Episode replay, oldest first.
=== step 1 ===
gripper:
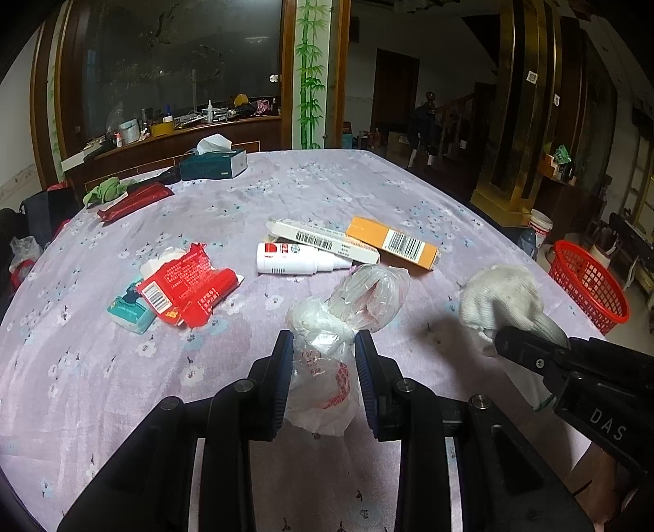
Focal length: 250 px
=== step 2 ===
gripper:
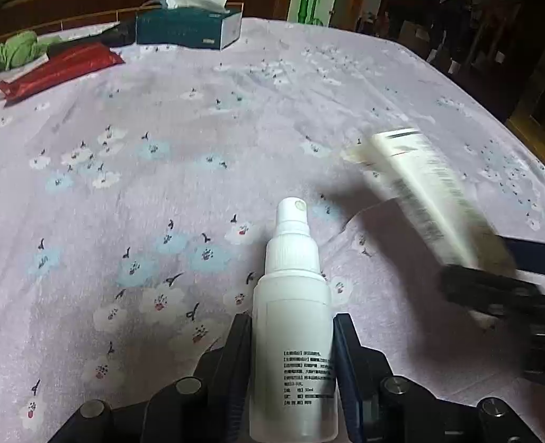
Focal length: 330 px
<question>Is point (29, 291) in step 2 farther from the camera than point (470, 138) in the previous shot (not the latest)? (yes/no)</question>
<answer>No</answer>
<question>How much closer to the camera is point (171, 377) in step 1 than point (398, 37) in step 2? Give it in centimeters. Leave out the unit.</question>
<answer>294</answer>
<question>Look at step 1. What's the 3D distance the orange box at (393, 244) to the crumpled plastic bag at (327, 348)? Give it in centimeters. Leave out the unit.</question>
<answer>17</answer>
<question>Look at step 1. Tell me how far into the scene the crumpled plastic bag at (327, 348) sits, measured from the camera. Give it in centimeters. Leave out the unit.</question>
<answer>10</answer>
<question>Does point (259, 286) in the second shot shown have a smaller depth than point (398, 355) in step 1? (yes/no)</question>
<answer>Yes</answer>
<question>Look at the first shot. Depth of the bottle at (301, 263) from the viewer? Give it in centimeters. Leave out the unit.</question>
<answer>24</answer>
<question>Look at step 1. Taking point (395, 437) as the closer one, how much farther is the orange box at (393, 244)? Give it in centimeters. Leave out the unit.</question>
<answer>18</answer>
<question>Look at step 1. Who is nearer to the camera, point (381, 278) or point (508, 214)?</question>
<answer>point (381, 278)</answer>
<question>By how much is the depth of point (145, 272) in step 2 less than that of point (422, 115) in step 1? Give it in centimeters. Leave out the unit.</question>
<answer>226</answer>
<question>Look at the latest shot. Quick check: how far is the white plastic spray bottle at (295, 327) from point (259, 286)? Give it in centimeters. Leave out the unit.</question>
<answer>2</answer>
